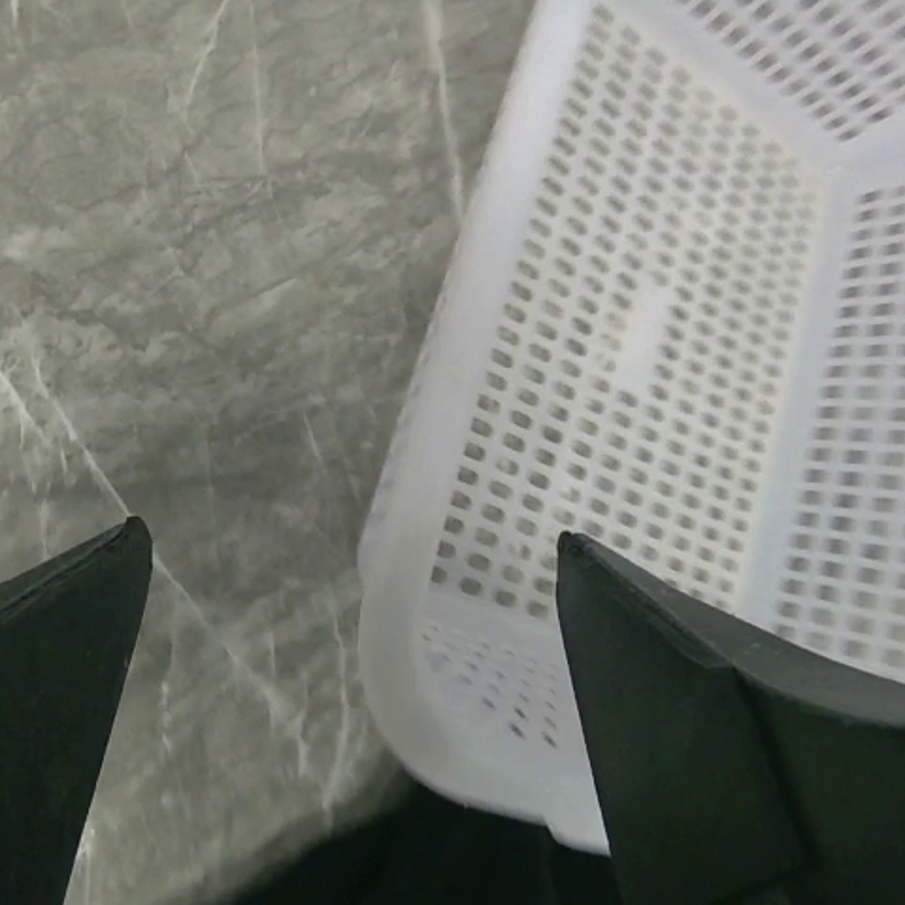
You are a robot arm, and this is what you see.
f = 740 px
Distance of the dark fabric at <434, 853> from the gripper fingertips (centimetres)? My estimate: 16.2 centimetres.
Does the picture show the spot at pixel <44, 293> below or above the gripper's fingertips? The spot at pixel <44, 293> appears above the gripper's fingertips in the picture.
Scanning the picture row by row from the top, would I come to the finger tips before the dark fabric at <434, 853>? Yes.
